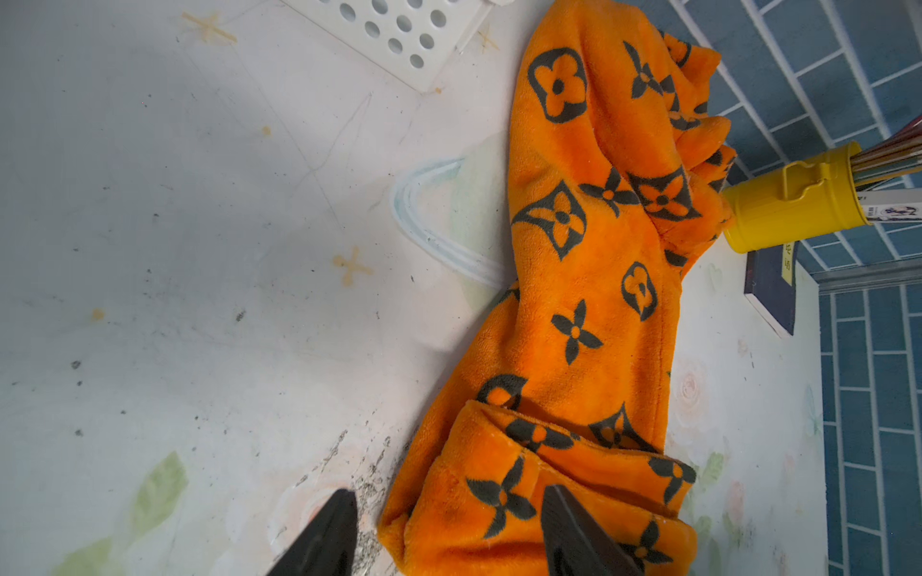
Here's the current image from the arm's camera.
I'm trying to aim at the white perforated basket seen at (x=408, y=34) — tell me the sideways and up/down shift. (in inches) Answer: Left 1.0in, up 5.2in
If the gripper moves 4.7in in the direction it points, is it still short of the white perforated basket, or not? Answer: Yes
